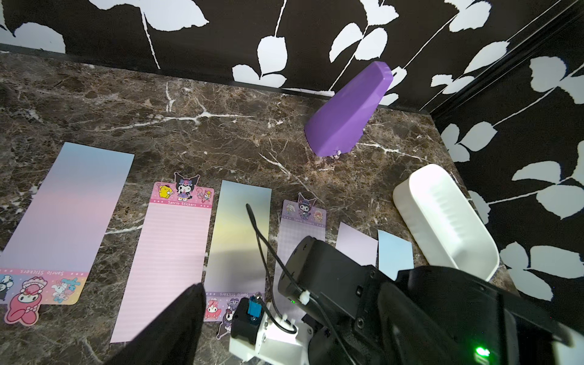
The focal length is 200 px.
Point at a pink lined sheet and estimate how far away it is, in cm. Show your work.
Location: (169, 257)
Opposite edges: (134, 258), (201, 276)
Span in the image = sqrt((201 - 134)^2 + (276 - 258)^2) = 69 px
Physical span: about 9.7 cm
Distance from the camera = focal length * physical span / span in the image = 200 * 9.7 / 69 = 28.1 cm
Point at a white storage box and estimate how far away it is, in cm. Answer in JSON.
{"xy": [455, 241], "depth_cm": 52.4}
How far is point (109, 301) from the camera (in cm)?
26.6
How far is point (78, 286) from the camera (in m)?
0.261
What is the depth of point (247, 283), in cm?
32.8
